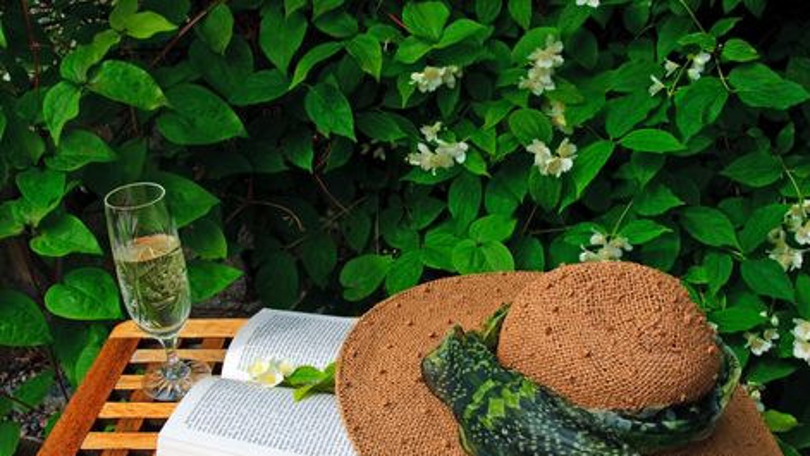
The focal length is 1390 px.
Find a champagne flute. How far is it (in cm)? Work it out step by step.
Position in the image: (153, 281)
Endpoints: (131, 184), (179, 398)
Span in pixels = √((179 − 131)² + (398 − 184)²) = 219 px
True span ≈ 20.7 cm
Distance = focal length × true span ÷ span in pixels = 1390 × 20.7 ÷ 219 = 131.4 cm
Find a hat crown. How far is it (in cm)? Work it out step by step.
Position in the image: (611, 338)
Endpoints: (504, 320), (719, 355)
Span in pixels = √((719 − 504)² + (355 − 320)²) = 218 px
True span ≈ 18.5 cm
Distance = focal length × true span ÷ span in pixels = 1390 × 18.5 ÷ 218 = 118.0 cm
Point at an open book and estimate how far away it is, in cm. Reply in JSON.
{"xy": [270, 431], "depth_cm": 126.0}
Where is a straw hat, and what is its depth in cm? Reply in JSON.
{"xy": [589, 369], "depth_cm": 117.0}
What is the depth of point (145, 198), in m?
1.35
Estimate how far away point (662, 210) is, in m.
1.71
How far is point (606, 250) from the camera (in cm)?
170.8
